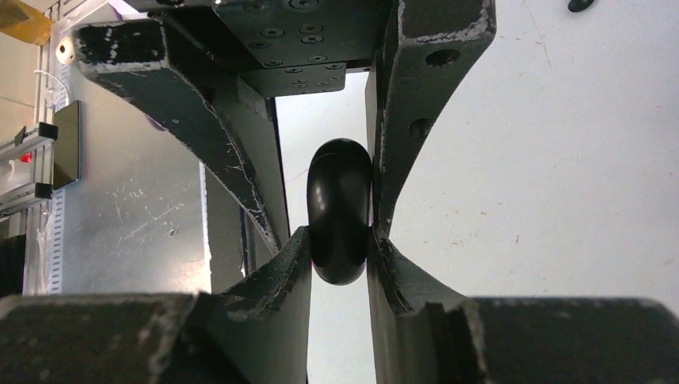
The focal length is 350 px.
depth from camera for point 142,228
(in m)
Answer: 0.525 meters
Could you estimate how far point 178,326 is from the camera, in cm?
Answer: 3.2 centimeters
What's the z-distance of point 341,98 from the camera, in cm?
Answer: 41.6 centimeters
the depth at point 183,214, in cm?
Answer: 49.2 centimeters
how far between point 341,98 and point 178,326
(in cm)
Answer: 40.5 centimeters
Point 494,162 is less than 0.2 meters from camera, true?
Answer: No
